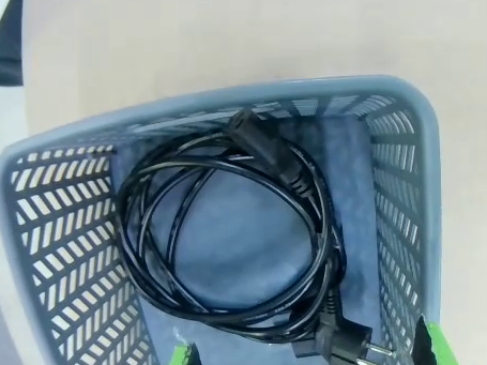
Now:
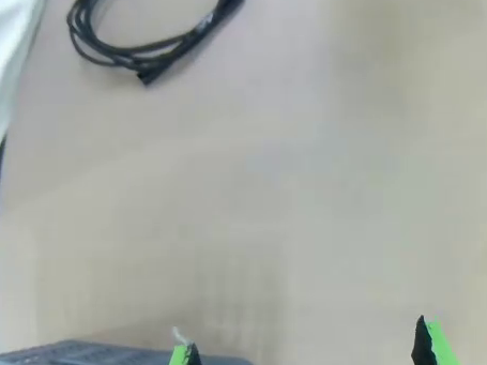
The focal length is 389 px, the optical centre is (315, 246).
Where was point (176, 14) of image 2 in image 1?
out of view
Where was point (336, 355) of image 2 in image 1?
[450, 99]
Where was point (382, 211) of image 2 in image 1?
out of view
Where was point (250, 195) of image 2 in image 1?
out of view
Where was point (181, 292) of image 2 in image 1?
[265, 47]
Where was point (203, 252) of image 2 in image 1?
[287, 0]
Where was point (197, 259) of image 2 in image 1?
[280, 9]
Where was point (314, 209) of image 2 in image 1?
out of view
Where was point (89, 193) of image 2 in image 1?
out of view
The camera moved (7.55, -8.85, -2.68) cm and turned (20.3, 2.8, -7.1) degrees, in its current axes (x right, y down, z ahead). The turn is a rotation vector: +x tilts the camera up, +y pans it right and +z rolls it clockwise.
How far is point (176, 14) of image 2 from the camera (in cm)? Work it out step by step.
Match in image 1: out of view, so can't triangulate
Depth by eye ~ 31.6 cm
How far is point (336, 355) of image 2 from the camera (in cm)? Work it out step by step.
Match in image 1: (450, 99)
Lens distortion: too large to triangulate
Depth by eye ~ 31.3 cm
